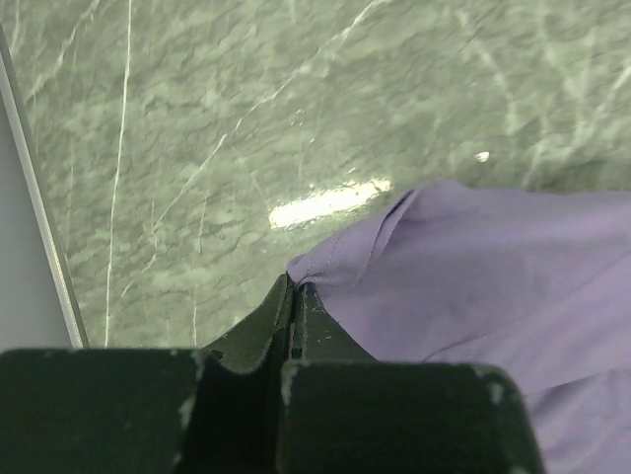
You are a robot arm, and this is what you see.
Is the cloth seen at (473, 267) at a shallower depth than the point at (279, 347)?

Nope.

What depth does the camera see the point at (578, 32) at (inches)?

Approx. 9.2 inches.

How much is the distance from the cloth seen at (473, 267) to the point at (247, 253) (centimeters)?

Approx. 15.3 centimeters.

